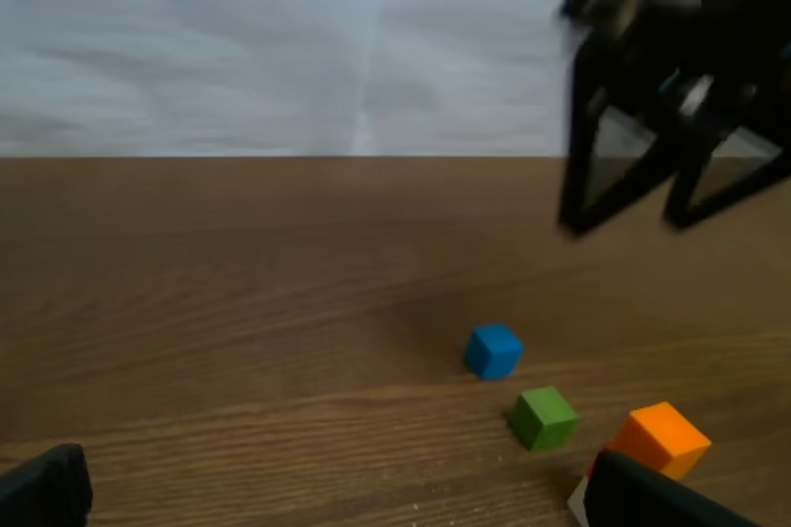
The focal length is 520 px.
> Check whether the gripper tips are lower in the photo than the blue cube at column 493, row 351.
yes
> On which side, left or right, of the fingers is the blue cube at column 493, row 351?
right
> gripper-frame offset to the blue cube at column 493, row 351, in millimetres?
96 to the right, then 122 down, then 233 forward
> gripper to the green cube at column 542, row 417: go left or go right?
right
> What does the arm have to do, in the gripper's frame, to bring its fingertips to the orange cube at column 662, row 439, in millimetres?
148 to the right, then 98 down, then 125 forward
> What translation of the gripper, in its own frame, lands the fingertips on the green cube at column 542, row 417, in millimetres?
115 to the right, then 133 down, then 180 forward
